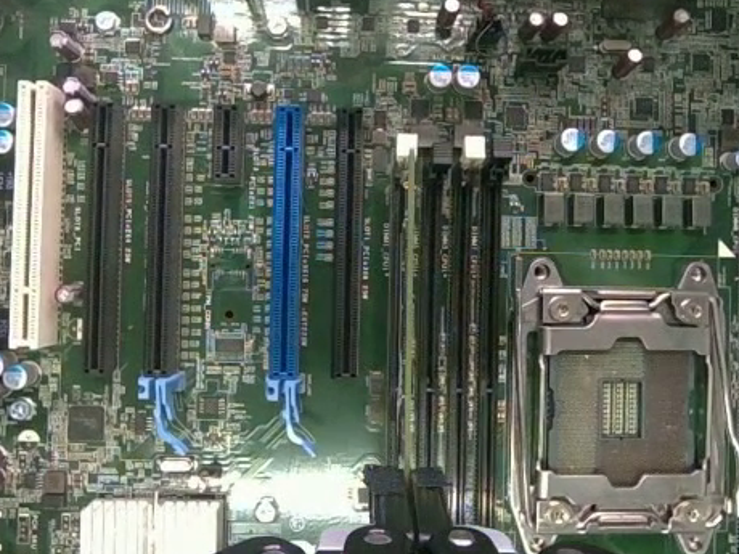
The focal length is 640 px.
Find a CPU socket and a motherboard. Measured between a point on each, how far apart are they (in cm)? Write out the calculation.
CPU socket: pixel (620, 399), depth: about 21.9 cm
Motherboard: pixel (410, 228), depth: about 21.5 cm
Offset across the image: about 9.4 cm
Depth offset = 21.9 - 21.5 = 0.4 cm
Distance = sqrt(offset across the image^2 + depth offset^2) = sqrt(9.4^2 + 0.4^2) = 9.4 cm
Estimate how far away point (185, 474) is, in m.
0.214
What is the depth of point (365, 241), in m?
0.219
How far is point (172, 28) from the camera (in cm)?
21.8
